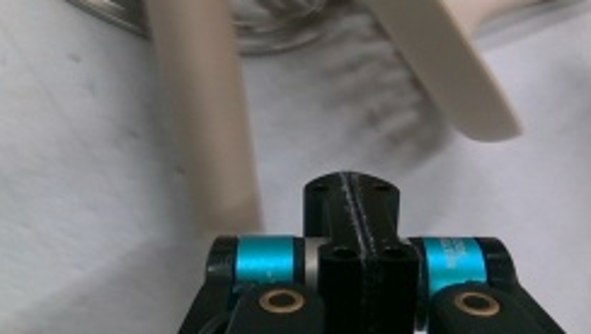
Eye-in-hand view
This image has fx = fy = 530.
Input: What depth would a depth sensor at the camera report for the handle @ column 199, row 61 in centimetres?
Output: Around 11.7 cm.
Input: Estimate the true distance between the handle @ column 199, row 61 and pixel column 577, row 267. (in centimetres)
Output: I get 16.9 cm.
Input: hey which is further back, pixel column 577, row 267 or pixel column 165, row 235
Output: The farther one is pixel column 577, row 267.
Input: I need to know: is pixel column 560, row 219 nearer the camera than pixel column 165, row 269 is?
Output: No
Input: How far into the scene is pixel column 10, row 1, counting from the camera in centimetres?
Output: Somewhere near 13.3 cm.
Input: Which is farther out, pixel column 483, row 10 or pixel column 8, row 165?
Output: Pixel column 483, row 10 is the farther one.
